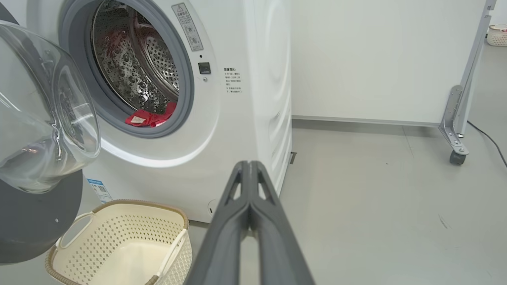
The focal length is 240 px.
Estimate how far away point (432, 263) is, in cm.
52.2
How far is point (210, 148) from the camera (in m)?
0.511
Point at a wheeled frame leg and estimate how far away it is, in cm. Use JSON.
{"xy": [447, 127], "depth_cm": 84.7}
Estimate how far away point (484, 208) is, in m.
0.623
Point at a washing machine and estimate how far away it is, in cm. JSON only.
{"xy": [172, 34], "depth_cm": 42.0}
